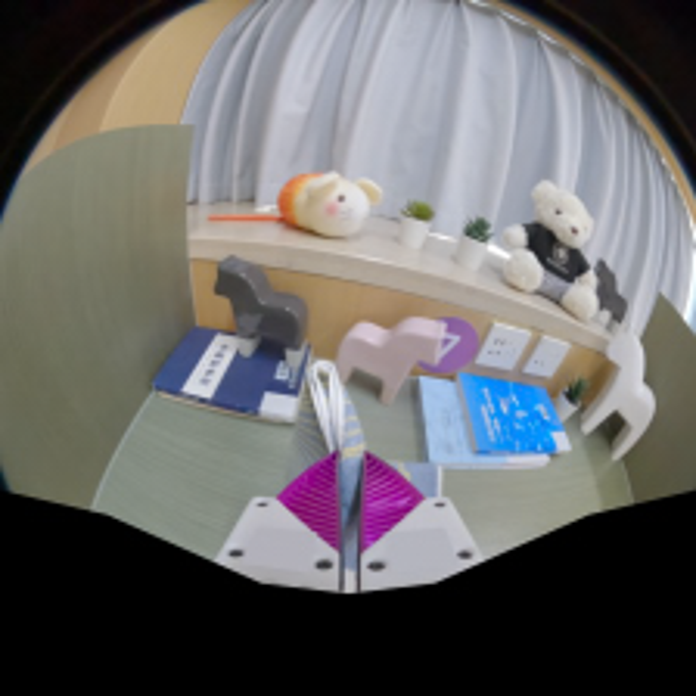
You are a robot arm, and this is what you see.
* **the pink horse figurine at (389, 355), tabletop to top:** 14.6 cm
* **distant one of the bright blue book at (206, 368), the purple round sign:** the purple round sign
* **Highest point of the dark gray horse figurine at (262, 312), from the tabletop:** 18.0 cm
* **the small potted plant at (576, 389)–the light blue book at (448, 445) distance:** 34.0 cm
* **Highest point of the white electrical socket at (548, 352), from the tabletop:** 14.6 cm
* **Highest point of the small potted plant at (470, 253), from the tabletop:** 28.7 cm
